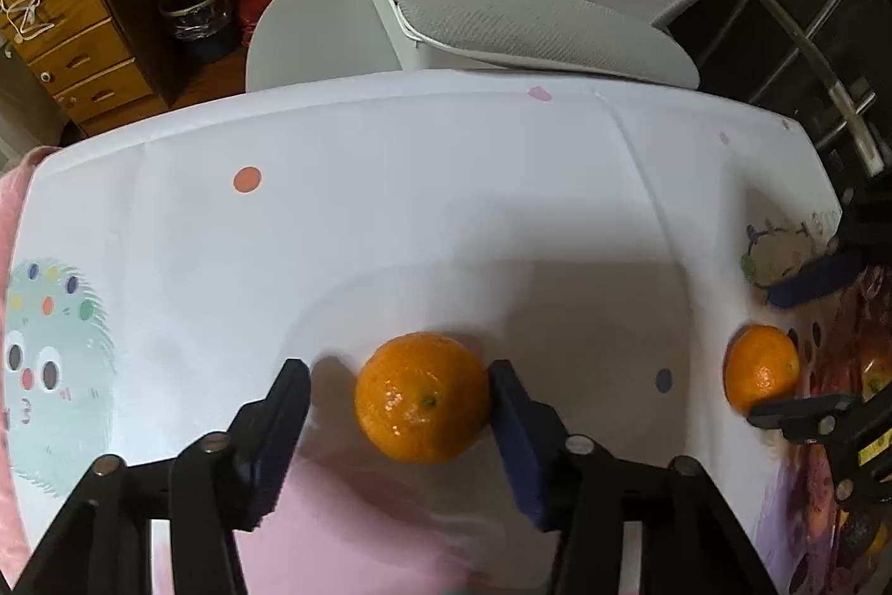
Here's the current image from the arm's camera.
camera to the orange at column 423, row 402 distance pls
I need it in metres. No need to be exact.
around 0.10 m
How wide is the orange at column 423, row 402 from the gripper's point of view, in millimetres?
around 38 mm
